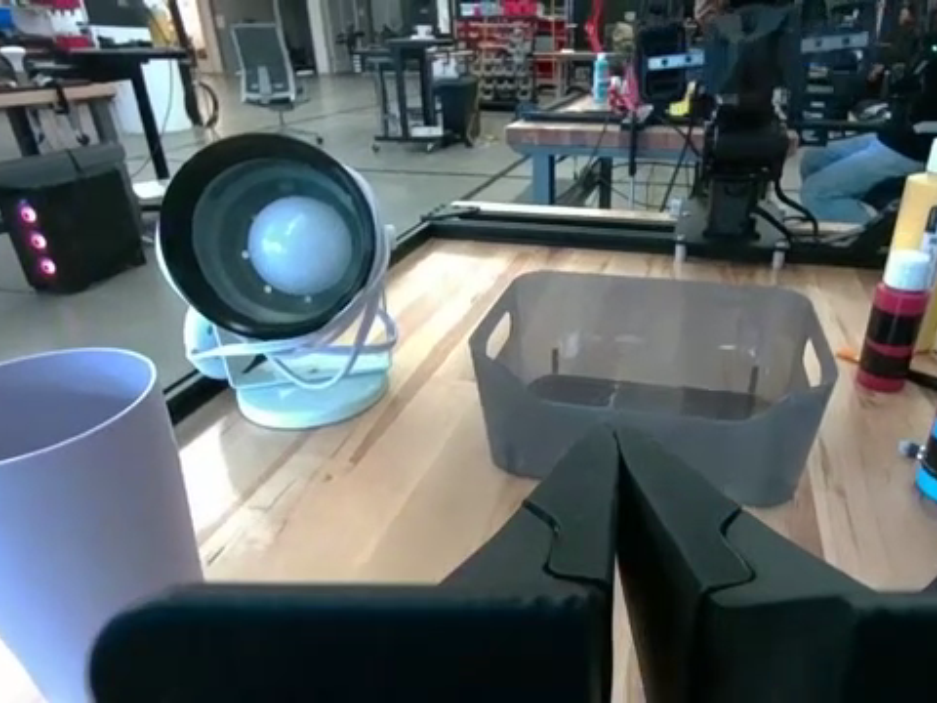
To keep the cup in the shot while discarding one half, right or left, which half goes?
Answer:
right
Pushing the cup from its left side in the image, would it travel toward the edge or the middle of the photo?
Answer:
the middle
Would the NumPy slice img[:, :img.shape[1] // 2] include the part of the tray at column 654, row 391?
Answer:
no
